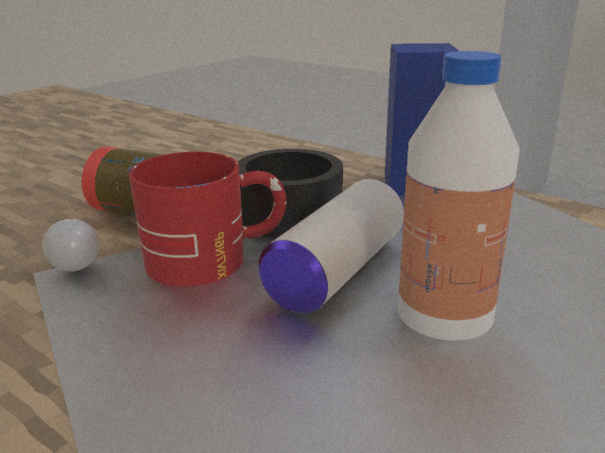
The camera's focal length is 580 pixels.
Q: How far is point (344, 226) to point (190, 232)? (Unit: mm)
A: 107 mm
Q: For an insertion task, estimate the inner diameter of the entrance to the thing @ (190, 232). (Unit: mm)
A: 74 mm
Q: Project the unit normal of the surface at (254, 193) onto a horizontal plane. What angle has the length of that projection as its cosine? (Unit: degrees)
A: 0°
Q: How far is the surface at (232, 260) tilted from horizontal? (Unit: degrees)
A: 89°
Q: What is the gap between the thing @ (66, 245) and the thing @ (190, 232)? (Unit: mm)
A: 32 mm
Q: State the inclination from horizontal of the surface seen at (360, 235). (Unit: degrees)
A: 60°
